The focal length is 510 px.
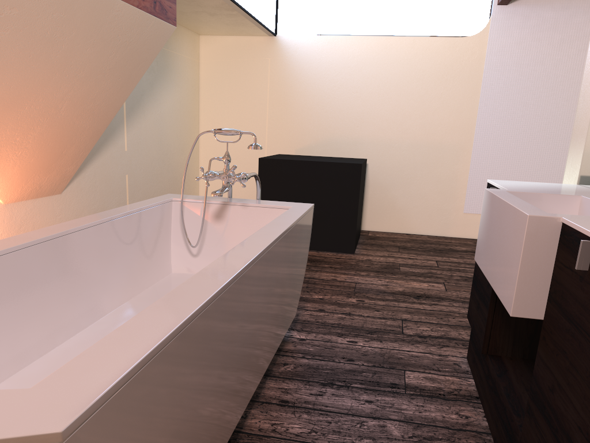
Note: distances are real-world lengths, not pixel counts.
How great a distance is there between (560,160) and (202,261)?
3.91 metres

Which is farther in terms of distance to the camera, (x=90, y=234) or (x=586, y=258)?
(x=90, y=234)

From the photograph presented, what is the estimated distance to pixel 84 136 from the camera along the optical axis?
297 centimetres

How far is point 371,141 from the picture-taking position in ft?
17.1

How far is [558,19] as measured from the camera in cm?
467

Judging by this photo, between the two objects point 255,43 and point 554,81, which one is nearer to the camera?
point 554,81

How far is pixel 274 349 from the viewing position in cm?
213

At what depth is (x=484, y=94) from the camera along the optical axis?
4910mm

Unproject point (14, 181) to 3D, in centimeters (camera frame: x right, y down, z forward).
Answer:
(-149, -32, 271)

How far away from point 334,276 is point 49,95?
2.13 metres

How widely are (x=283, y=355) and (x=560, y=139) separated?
3.88 meters

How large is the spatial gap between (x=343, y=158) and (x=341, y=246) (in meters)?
0.95

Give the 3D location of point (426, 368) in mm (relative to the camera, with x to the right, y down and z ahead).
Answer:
(596, 574, 2309)

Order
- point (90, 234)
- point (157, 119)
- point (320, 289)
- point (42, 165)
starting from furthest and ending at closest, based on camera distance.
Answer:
point (157, 119), point (320, 289), point (42, 165), point (90, 234)

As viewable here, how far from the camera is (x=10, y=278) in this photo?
150 cm

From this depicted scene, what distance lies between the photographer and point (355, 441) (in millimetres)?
1763

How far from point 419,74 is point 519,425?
13.6ft

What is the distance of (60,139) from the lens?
278cm

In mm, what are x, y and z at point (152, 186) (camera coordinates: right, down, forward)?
(-1264, -497, 4543)

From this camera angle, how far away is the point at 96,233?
1.93m

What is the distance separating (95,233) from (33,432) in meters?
1.39

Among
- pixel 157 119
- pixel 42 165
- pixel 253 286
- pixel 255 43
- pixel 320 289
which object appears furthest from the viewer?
pixel 255 43

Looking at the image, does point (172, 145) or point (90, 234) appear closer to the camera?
point (90, 234)
